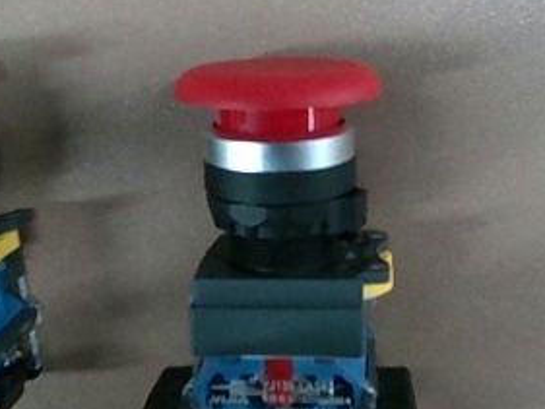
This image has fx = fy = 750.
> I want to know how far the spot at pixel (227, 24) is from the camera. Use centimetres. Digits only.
16.2
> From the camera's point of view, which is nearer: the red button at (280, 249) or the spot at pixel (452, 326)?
red button at (280, 249)
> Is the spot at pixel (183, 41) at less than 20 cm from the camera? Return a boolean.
True
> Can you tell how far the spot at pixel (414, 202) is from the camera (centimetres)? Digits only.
16.5
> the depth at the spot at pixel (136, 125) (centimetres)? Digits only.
17.0
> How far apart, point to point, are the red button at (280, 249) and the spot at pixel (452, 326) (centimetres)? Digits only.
4.9
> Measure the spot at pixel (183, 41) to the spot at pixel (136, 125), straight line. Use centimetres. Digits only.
2.2
